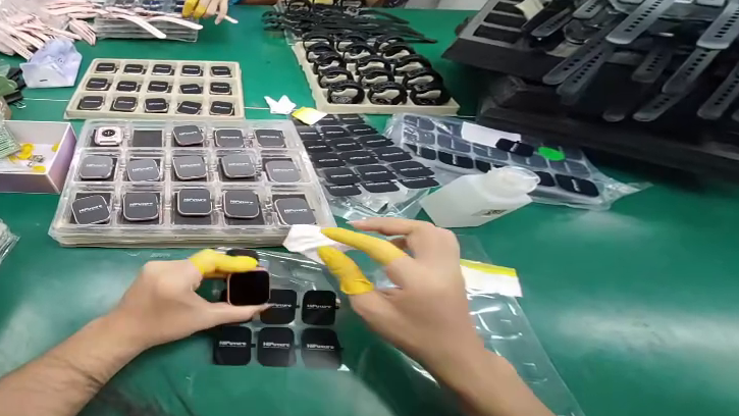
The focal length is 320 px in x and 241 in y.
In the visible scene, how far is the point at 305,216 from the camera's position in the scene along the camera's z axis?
0.38m

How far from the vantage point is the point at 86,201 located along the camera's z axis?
0.26 meters

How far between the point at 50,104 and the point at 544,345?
74.7 centimetres

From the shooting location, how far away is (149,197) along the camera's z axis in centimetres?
30.1

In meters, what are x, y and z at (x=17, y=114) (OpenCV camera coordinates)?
(-0.515, -0.198, 0.327)

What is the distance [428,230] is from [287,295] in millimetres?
143

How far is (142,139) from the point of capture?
1.173ft

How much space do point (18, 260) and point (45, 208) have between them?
8.7 centimetres

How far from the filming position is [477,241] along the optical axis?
531mm

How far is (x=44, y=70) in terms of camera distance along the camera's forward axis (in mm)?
351

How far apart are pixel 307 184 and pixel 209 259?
19.5 centimetres

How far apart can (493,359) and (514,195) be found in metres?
0.23

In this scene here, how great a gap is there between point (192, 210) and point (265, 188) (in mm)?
93

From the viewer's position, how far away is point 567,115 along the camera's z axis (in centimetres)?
67.0

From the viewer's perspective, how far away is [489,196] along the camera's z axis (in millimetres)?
473

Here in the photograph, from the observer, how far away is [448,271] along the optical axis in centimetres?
31.2

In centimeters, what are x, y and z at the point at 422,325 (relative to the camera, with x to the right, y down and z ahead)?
(3.0, 11.0, 30.2)

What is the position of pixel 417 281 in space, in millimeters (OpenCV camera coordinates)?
(29, 69, 301)
